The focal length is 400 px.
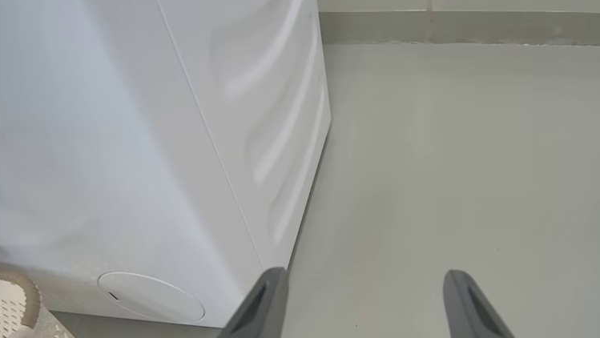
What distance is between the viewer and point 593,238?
0.418 metres

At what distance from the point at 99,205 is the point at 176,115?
10.0 centimetres

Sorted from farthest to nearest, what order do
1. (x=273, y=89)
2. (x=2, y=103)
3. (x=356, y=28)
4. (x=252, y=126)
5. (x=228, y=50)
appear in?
(x=356, y=28) → (x=273, y=89) → (x=252, y=126) → (x=228, y=50) → (x=2, y=103)

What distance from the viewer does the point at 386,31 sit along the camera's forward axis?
2.674ft

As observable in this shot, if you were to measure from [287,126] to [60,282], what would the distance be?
10.99 inches

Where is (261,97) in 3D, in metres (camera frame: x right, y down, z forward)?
(-0.034, -0.064, 0.375)

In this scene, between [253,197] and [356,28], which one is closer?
[253,197]

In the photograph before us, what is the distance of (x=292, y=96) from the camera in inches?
18.01

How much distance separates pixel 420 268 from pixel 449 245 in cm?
5.0

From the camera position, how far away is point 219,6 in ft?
0.972

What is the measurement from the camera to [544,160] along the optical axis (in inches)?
20.66

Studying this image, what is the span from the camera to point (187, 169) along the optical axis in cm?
26.6

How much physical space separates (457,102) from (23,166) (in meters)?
0.597

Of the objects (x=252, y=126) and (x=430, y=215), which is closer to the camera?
(x=252, y=126)

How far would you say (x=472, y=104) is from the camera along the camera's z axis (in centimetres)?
64.5

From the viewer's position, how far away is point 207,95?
28.5cm

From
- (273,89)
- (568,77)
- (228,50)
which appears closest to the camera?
(228,50)

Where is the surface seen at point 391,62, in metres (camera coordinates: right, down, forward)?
(0.180, -0.207, 0.783)

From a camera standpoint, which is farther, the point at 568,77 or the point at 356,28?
the point at 356,28

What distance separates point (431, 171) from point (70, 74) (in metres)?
0.451

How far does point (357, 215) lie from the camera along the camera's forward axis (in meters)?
0.517

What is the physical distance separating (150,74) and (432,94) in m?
0.556

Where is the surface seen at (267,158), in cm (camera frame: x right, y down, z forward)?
(-3.0, -0.9, 39.1)
